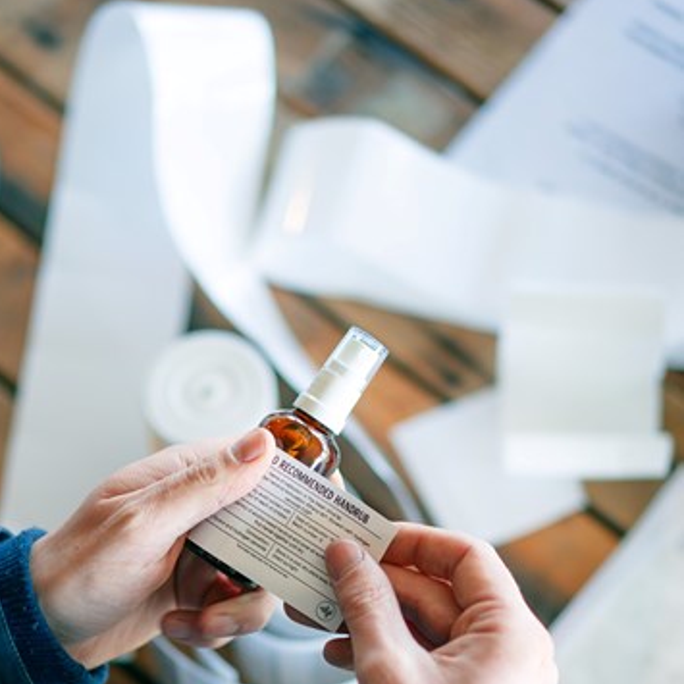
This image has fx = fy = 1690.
How wide is the roll of white ribbon at [209, 388], so I know how far to open the claw in millimeters? Digits only.
Answer: 72
Planning a pinch grasp on the white packaging tag at [293, 536]: how wide is it in millimeters? Digits only.
Answer: 82
The roll of white ribbon at [209, 388] or the white packaging tag at [293, 536], farther from camera?
Answer: roll of white ribbon
